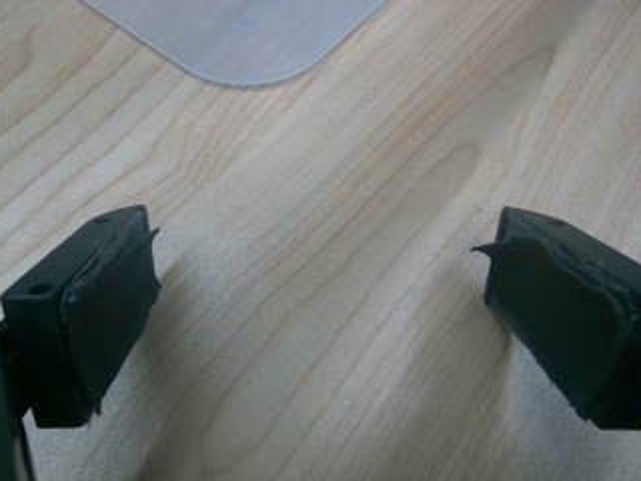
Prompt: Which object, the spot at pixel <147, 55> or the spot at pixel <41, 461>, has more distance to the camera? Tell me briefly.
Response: It would be the spot at pixel <147, 55>.

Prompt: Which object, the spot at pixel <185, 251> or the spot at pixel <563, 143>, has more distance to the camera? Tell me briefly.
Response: It would be the spot at pixel <563, 143>.

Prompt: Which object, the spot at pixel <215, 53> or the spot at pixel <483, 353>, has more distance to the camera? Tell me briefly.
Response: It would be the spot at pixel <215, 53>.

